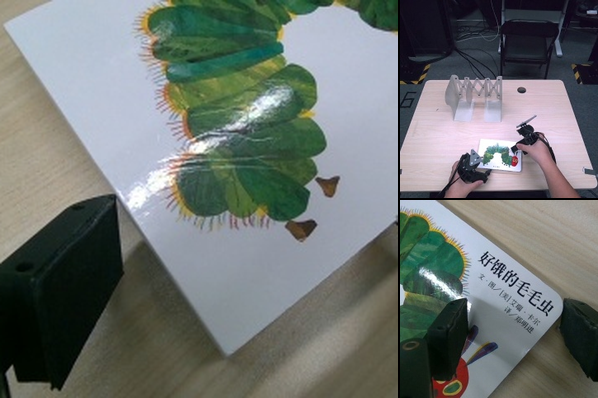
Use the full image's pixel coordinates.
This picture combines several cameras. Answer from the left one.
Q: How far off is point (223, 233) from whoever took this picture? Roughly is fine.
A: around 0.09 metres
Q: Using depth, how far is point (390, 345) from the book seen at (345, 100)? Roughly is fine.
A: around 0.07 metres
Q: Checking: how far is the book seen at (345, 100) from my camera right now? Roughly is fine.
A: around 0.10 metres
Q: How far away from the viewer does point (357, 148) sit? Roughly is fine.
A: around 0.09 metres
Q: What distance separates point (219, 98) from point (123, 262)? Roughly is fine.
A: around 0.05 metres
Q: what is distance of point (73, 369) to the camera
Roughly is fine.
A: around 0.10 metres
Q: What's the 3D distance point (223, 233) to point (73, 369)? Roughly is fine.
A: around 0.05 metres
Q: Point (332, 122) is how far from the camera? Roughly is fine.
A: around 0.09 metres
